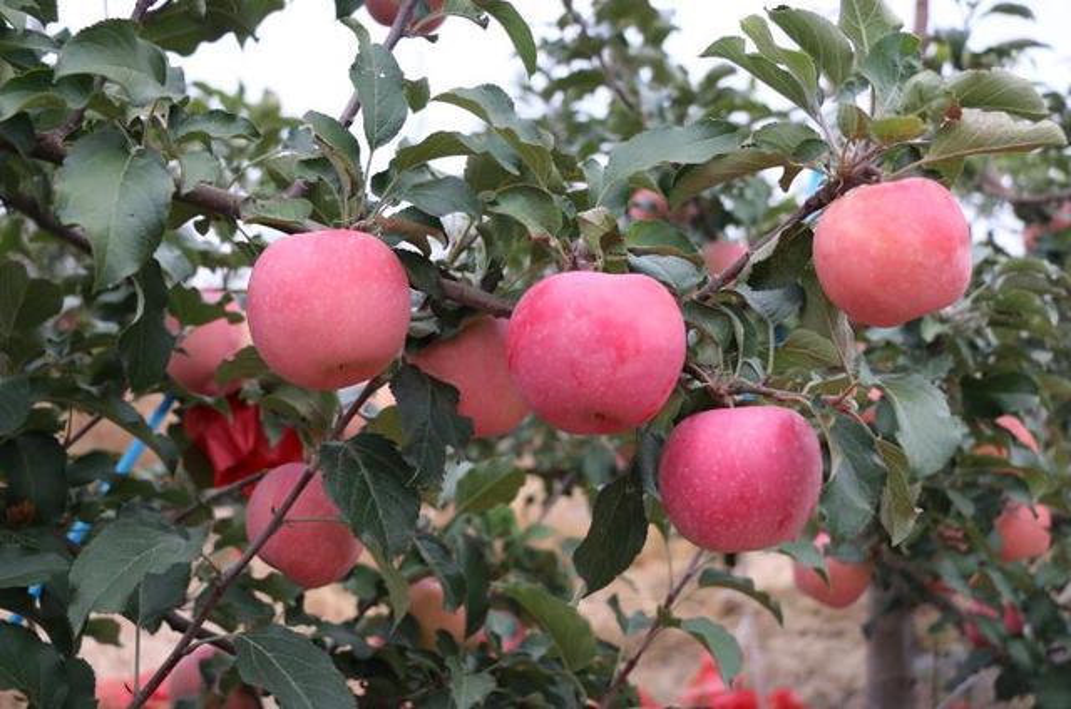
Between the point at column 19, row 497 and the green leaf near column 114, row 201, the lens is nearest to the green leaf near column 114, row 201.
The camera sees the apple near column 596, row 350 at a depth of 89.2 centimetres.
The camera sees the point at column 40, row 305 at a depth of 116.6 centimetres.
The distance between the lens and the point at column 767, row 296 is 96.8 centimetres.
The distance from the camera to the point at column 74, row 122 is 102.8 centimetres.
